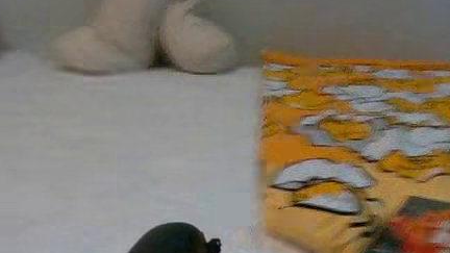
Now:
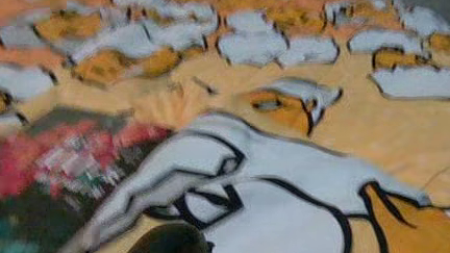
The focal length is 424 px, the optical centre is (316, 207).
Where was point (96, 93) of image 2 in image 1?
[414, 185]
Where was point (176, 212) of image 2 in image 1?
out of view
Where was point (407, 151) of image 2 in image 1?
out of view
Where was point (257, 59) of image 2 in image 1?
out of view
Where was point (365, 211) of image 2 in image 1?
out of view
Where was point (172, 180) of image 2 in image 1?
out of view
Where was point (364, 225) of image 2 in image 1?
out of view
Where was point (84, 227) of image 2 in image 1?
out of view
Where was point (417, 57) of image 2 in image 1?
out of view
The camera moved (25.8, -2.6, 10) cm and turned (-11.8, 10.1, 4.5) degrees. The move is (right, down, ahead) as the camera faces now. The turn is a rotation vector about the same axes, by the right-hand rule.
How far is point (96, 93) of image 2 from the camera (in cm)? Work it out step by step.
In image 1: (414, 185)
Lens distortion: small
Without the rotation = (414, 185) rotated by (11.8, -10.1, -4.5) degrees = (334, 92)
Parallax in x = 334 - 96 = 238 px
Pixels from centre = 334 - 316 = 18 px
Depth = (focal length * move right - pixels from centre * move ahead) / parallax = (424 * 25.8 - 18 * 10) / 238 = (10939.2 - 180) / 238 = 10759.2 / 238 = 45.2 cm
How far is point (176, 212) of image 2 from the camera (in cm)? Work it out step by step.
In image 1: out of view, so can't triangulate
Depth by eye ~ 25.4 cm
